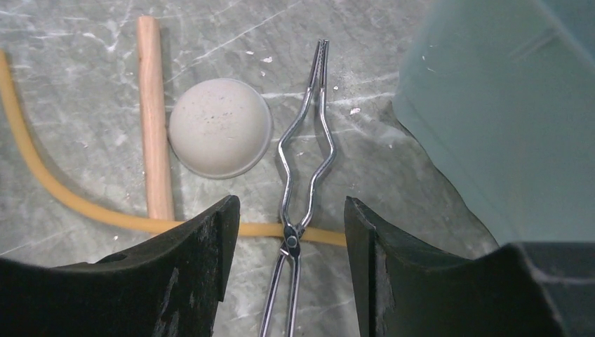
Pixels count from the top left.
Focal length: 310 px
If a person nudged the stick at (154, 119) into line with the gripper, toward which side of the image would they nudge it? right
What's the horizontal direction, as seen in this image, that the hose at (69, 201) should be moved to line up with the gripper? right
Would advancing the gripper 3 cm along its pointing direction leave the fingertips short of the point level with the stick at (154, 119)? Answer yes or no. yes
